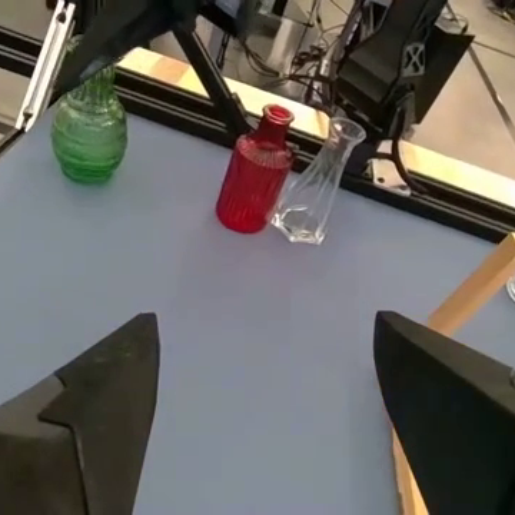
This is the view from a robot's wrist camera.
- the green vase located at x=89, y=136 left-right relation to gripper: left
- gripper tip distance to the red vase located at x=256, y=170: 34.3 cm
